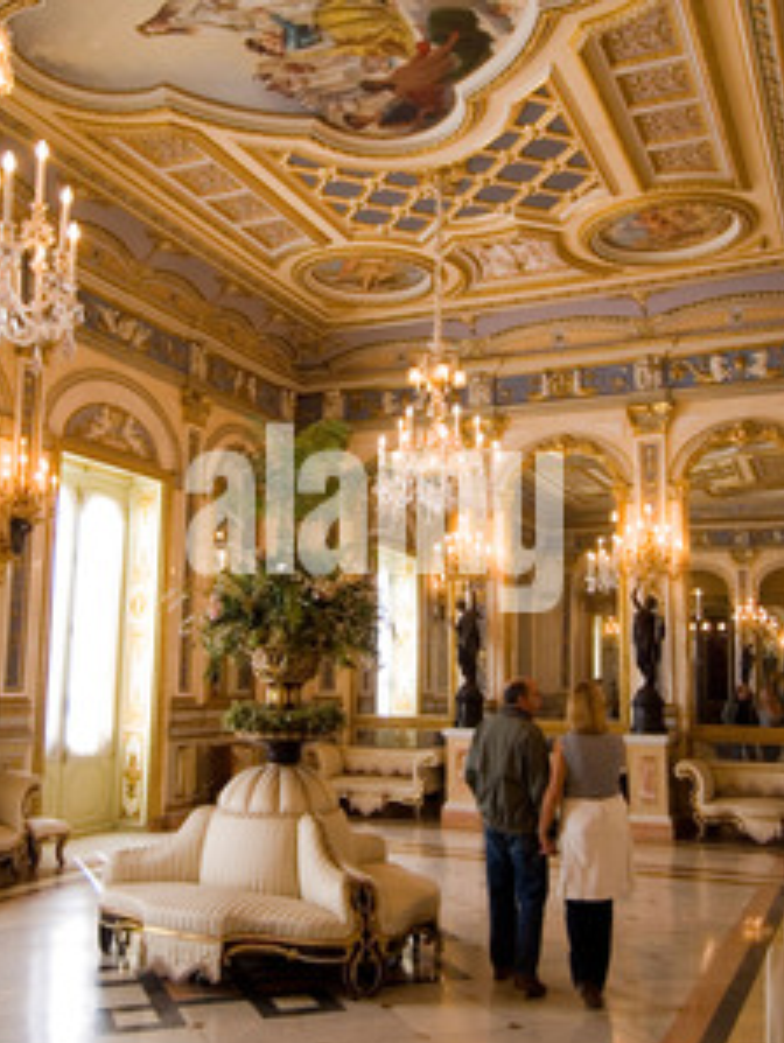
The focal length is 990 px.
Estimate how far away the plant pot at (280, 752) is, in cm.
483.6
